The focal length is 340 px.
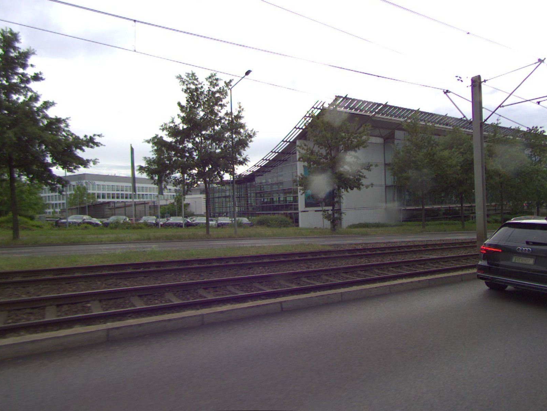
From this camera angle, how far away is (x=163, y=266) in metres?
8.48

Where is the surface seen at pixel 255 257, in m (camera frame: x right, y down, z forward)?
(-0.63, 1.73, 11.71)

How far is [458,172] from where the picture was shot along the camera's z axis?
131 ft

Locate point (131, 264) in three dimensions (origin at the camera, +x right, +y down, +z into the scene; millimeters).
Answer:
(-4107, 1640, 9484)

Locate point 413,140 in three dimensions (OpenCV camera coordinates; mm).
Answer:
(15304, -6842, 37856)

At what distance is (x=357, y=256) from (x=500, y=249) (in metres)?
6.81

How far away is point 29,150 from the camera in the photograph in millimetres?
17949

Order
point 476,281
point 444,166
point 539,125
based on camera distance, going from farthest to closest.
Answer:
point 539,125 → point 444,166 → point 476,281

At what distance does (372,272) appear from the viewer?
29.3ft

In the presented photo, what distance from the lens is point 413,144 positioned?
3760 cm

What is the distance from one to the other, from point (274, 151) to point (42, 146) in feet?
124

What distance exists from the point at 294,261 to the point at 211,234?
586 inches

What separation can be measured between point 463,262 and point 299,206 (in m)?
44.6

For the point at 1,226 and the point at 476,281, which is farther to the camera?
the point at 1,226

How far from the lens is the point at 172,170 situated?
80.3ft

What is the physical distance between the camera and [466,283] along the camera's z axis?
18.1 ft

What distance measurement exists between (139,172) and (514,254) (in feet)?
75.9

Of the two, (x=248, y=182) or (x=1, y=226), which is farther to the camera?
(x=248, y=182)

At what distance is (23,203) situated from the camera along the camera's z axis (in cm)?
3715

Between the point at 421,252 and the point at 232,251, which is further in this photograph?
the point at 421,252

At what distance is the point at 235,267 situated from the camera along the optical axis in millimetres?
9282

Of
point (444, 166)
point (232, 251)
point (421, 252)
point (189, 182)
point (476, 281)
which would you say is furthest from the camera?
point (444, 166)

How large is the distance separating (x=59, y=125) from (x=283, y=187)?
37.5 meters
